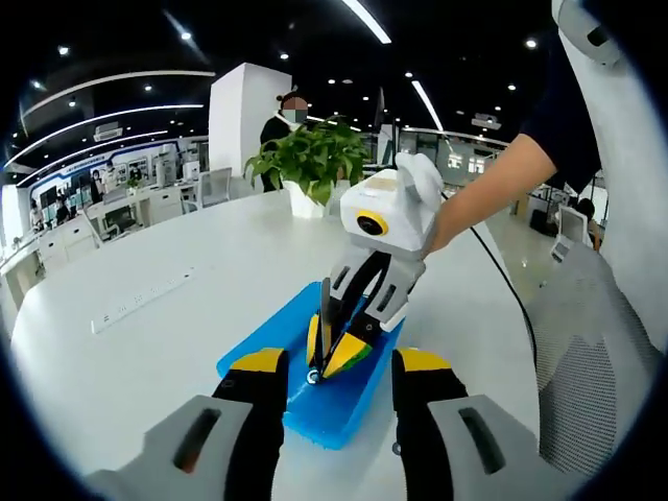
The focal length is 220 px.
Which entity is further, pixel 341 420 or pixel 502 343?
pixel 502 343

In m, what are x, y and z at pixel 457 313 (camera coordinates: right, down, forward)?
(0.180, 0.093, 0.288)

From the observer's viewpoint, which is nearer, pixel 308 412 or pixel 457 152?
pixel 308 412

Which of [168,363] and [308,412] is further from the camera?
[168,363]

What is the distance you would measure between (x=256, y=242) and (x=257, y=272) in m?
0.158

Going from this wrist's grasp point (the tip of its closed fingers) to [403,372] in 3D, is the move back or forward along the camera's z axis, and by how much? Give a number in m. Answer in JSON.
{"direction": "back", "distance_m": 0.029}

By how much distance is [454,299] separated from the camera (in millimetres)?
322

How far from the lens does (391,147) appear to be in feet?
5.540

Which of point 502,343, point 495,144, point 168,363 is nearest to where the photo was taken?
point 168,363

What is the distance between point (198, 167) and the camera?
273.0 cm

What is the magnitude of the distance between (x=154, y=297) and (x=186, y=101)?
5.160m

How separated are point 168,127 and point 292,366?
6.418 metres

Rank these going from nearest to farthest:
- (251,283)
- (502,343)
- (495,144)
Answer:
1. (502,343)
2. (251,283)
3. (495,144)

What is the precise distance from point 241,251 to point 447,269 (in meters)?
0.453

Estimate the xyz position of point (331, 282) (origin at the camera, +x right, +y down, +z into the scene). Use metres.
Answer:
(-0.007, 0.029, 0.209)

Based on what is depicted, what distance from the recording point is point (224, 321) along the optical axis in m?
0.264

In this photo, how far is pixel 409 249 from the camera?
0.558ft

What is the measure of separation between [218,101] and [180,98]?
60.80 inches

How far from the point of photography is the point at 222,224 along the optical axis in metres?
0.662

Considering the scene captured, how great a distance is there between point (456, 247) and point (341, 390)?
19.03 inches

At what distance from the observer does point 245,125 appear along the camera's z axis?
8.415 feet

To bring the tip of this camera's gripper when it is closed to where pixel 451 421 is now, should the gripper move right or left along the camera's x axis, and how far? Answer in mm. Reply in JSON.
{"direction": "right", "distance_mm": 33}

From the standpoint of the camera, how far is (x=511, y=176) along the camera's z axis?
0.187 meters

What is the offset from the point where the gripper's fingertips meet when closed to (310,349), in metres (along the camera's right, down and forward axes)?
(-0.028, 0.028, 0.066)

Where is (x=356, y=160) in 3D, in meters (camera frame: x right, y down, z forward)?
(0.054, -0.270, 0.611)

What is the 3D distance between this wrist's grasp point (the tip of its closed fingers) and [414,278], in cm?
9.5

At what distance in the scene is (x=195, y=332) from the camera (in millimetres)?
237
